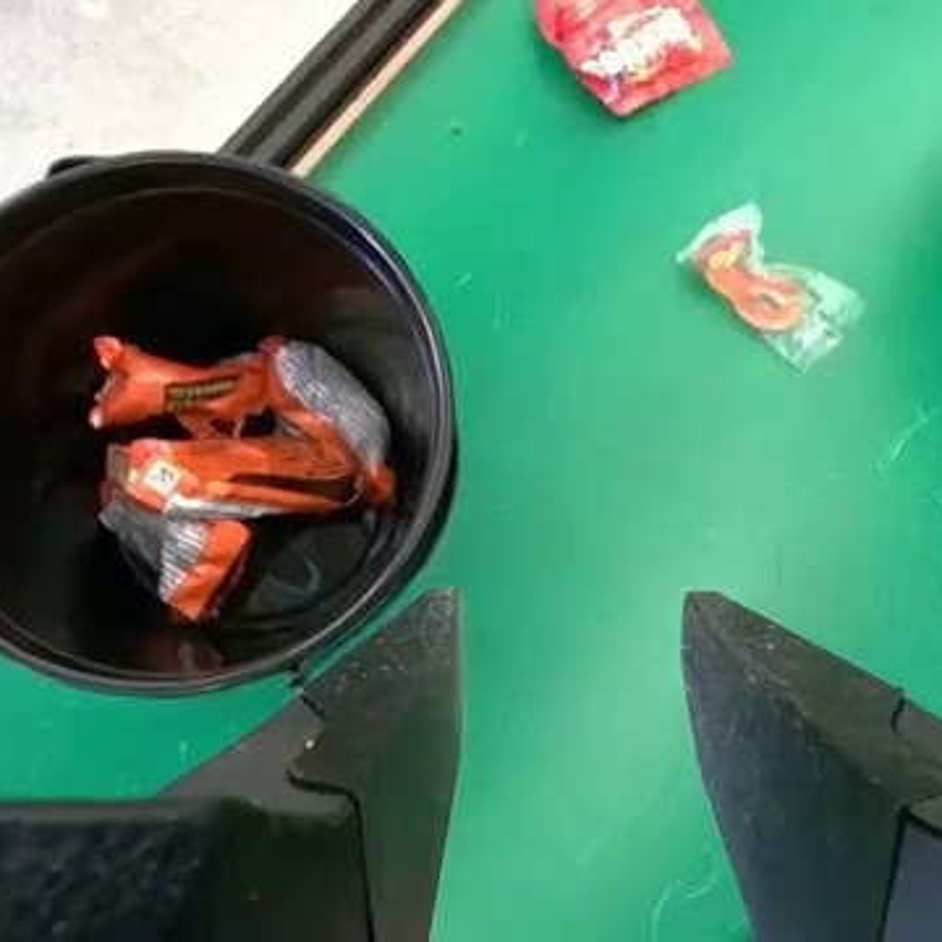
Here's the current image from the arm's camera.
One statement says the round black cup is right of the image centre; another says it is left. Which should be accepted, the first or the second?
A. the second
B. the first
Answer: A
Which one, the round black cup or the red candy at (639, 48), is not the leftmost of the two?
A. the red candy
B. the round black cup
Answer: A
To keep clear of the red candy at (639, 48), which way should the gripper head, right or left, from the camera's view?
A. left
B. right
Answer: A
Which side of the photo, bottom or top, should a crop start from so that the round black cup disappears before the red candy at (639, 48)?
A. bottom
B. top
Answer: A
